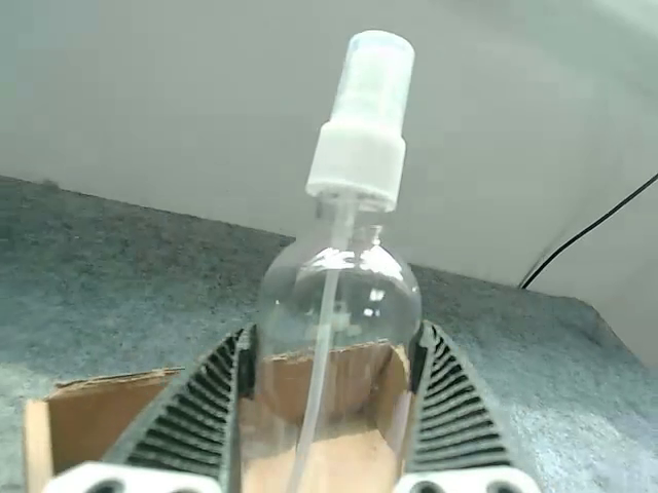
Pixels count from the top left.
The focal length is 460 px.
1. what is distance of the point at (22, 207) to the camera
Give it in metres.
Its depth is about 0.288 metres.
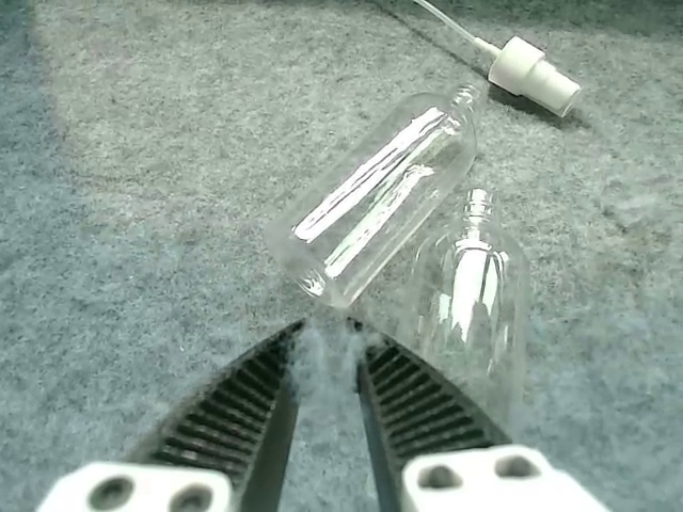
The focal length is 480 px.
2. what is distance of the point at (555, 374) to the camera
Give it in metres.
Its depth is about 0.177 metres.
